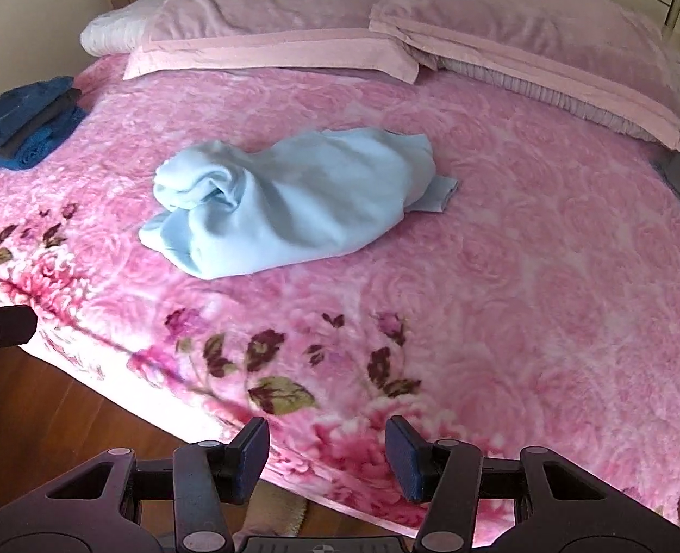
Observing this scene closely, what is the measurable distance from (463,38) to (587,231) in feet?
1.44

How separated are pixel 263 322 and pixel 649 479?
18.88 inches

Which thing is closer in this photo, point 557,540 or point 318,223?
point 557,540

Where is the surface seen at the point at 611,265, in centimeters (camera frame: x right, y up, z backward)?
(39.7, 3.1, -50.0)

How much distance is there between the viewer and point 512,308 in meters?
0.46

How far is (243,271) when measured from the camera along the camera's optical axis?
46.9 cm

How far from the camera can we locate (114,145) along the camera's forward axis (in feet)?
2.26

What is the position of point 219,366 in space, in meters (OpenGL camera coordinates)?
(-0.128, -0.094, -0.411)

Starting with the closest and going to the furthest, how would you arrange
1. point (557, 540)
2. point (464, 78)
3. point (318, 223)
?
point (557, 540) → point (318, 223) → point (464, 78)

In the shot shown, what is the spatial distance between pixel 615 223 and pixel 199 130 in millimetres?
741

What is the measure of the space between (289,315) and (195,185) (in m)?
0.21

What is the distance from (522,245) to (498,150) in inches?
8.35

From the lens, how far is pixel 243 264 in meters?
0.46

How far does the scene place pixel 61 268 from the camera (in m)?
0.51

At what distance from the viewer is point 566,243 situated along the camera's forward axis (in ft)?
1.72

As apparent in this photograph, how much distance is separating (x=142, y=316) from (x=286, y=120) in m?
0.43

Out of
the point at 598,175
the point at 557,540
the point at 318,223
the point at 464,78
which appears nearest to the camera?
the point at 557,540

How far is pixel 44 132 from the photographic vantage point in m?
0.66

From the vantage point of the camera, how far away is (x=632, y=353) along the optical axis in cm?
41.2

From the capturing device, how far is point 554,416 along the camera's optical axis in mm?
371

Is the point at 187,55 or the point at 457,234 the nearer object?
the point at 457,234

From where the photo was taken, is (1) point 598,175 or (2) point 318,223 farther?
(1) point 598,175

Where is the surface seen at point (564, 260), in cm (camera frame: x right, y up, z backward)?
(31.2, 3.2, -50.5)
